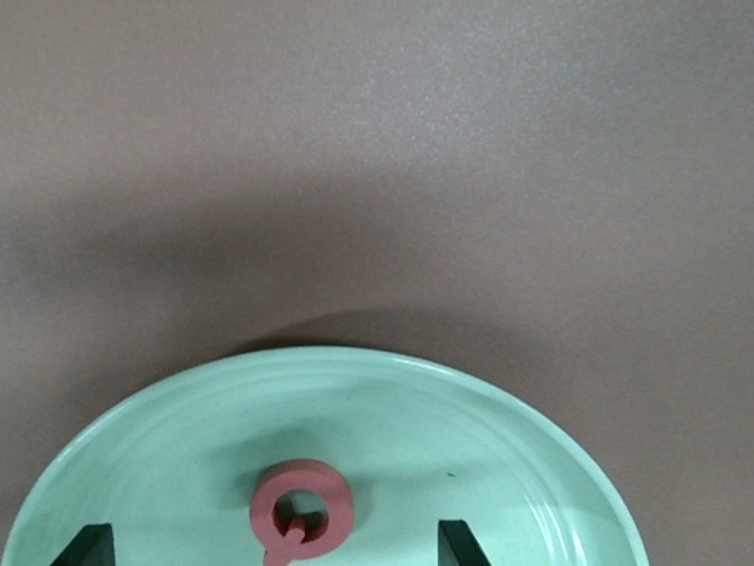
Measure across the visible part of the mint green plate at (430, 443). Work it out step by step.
Physical size ≈ 16.7 cm
Opposite edges: (21, 508), (625, 508)
Size in the image = 625 - 21 = 604 px
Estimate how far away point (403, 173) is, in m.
0.151
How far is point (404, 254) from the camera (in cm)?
15.7
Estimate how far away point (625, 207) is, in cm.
15.2
